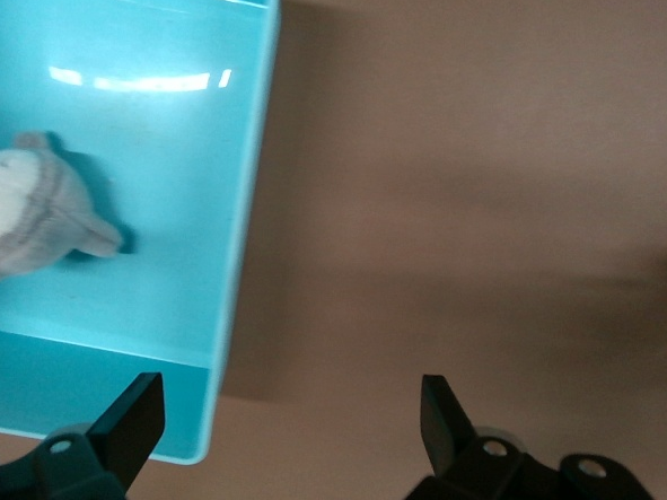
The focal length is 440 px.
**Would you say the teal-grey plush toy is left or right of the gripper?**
left

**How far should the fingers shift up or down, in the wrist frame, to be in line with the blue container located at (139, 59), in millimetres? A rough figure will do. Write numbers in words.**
one hundred seventy-seven millimetres up

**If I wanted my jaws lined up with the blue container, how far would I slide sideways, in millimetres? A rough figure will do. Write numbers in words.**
one hundred twenty-three millimetres left

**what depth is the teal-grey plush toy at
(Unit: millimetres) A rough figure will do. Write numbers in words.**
two hundred eighty-two millimetres

